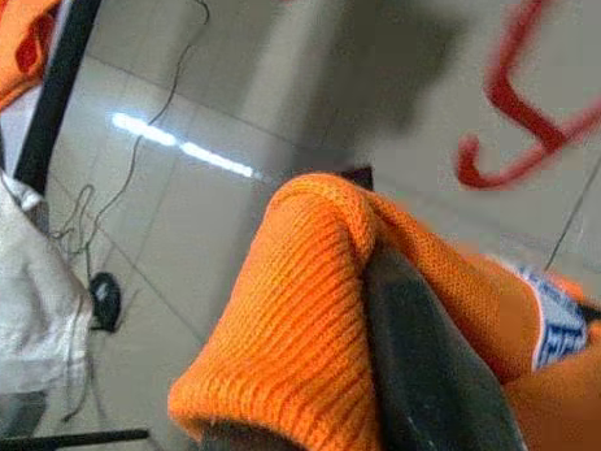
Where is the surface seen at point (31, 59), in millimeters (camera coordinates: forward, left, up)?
(430, 223, 138)

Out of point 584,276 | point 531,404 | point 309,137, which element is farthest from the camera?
point 309,137

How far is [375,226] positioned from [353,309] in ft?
0.072

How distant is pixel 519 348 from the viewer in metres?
0.101

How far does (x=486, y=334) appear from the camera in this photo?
0.319 feet

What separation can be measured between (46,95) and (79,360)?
0.230m

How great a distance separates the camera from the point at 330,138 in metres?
1.203

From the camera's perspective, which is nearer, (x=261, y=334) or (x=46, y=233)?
(x=261, y=334)

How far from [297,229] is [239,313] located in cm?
1.6

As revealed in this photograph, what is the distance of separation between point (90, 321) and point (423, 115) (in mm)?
756

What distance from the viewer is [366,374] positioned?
0.062m

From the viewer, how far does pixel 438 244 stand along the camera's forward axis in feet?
0.330

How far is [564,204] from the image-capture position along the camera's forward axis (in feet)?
2.672

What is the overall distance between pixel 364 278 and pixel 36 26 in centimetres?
45.3

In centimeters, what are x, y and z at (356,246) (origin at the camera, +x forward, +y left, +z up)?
(7.8, -0.8, -0.3)

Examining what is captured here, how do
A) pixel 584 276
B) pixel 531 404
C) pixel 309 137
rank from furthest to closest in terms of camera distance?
pixel 309 137, pixel 584 276, pixel 531 404

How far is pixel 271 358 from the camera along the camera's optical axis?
61 millimetres

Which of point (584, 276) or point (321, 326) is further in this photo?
point (584, 276)

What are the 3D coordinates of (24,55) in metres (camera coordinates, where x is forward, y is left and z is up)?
(0.426, 0.228, 0.140)

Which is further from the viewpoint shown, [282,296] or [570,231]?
[570,231]

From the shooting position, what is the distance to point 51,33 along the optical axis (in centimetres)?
43.1

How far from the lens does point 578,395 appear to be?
10.2 cm

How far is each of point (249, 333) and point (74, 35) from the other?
45.1 cm
